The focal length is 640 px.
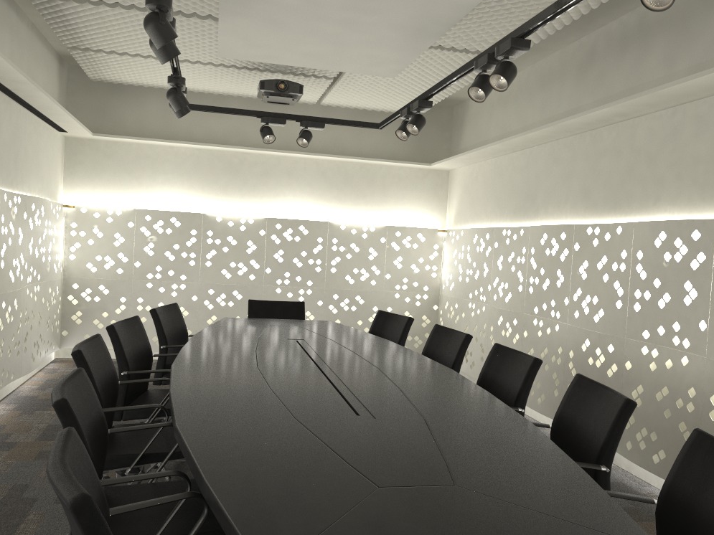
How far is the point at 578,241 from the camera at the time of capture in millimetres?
4098

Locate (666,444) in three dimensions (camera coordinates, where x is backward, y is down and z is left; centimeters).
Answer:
(-320, 89, -156)

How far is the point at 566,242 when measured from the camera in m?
4.21

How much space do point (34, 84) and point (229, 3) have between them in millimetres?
1785

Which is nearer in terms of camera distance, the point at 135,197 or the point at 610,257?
the point at 610,257

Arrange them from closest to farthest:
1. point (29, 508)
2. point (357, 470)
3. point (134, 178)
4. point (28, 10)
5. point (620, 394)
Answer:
point (357, 470) → point (620, 394) → point (29, 508) → point (28, 10) → point (134, 178)

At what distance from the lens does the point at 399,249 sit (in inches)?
250

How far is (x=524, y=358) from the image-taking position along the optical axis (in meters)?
2.81

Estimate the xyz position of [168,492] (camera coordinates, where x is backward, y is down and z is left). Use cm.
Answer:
(-196, 70, 58)

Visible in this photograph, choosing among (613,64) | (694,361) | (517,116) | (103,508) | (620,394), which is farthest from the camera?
(517,116)

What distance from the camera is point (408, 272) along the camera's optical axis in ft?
21.0

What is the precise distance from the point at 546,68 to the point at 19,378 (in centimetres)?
455

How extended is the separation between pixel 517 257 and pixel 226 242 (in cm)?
269

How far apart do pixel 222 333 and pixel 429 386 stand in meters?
1.49

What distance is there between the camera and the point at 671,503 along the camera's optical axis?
1644 millimetres

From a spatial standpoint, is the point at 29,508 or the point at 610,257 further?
the point at 610,257

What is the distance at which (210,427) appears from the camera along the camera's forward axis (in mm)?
1761

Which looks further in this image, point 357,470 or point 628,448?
point 628,448

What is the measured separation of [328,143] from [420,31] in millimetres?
3519

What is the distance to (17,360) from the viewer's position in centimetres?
446

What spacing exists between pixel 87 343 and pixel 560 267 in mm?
3029

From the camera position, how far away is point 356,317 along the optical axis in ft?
20.6

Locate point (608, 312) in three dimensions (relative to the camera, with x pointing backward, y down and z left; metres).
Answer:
(-3.72, 0.26, -1.47)
